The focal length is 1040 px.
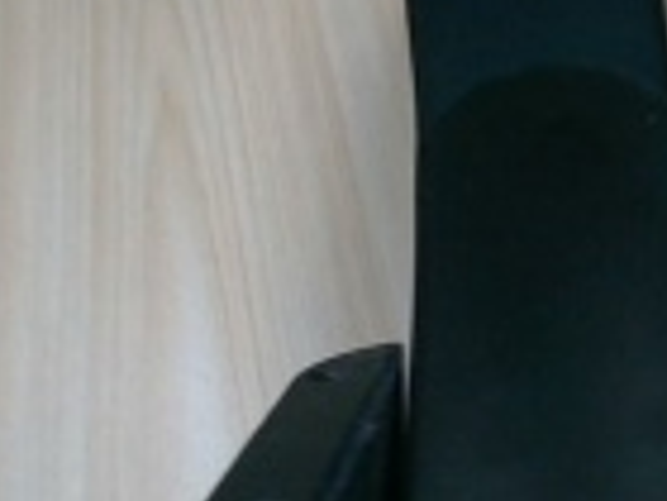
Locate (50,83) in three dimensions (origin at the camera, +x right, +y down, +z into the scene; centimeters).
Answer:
(-6.4, -3.8, 27.0)

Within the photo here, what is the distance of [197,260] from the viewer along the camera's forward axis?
22.8 cm

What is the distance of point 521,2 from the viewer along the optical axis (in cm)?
16.5

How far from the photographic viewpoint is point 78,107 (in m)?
0.263

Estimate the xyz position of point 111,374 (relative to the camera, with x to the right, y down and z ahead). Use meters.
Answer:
(-0.042, 0.025, 0.217)

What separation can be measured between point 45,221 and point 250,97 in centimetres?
5.3

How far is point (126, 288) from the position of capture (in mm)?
228

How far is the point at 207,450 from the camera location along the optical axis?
201 mm

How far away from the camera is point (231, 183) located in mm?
239

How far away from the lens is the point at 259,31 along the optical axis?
265 mm

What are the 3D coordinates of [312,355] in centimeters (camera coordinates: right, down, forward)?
(-0.3, 2.1, 20.8)

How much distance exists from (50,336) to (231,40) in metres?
0.085

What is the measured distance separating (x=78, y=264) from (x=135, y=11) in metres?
0.076

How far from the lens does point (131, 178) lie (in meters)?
0.247

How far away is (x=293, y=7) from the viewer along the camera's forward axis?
0.880 ft
